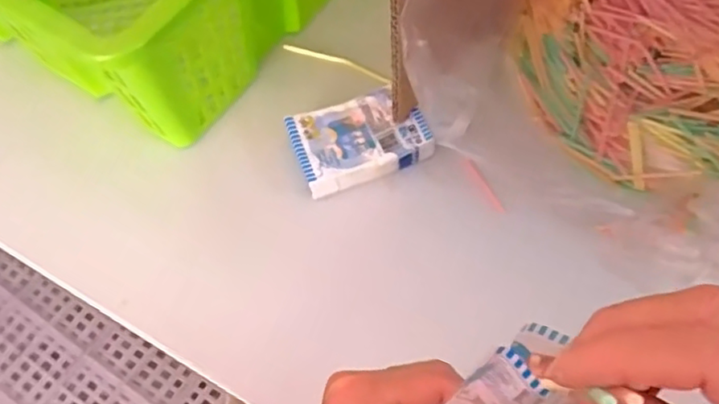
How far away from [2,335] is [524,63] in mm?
739

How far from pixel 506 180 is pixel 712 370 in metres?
0.329

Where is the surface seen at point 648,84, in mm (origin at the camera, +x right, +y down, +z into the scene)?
(234, -95, 495)

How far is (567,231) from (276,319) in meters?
0.290

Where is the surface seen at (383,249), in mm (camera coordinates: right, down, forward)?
(21, 42, 548)

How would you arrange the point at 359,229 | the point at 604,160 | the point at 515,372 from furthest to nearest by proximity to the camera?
the point at 359,229 → the point at 604,160 → the point at 515,372

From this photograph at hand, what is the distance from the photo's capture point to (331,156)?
0.481m

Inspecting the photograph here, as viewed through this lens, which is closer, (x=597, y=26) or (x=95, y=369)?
(x=597, y=26)

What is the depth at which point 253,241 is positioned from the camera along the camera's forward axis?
597 mm

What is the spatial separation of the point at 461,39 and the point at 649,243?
196mm

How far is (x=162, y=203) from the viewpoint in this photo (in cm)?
63.1

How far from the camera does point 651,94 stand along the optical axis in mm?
497

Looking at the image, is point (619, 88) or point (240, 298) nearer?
point (619, 88)

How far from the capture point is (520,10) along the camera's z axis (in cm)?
50.3

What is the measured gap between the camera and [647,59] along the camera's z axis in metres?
0.499

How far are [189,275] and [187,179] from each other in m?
0.099

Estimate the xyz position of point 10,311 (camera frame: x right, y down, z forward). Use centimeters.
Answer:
(-47.0, 14.7, 82.4)

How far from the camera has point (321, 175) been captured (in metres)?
0.472

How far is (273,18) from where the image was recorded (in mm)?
532

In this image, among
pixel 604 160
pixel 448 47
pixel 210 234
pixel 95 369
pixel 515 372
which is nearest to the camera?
pixel 515 372

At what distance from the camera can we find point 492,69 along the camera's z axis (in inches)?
18.55

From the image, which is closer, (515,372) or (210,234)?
(515,372)

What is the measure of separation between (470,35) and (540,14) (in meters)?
0.103
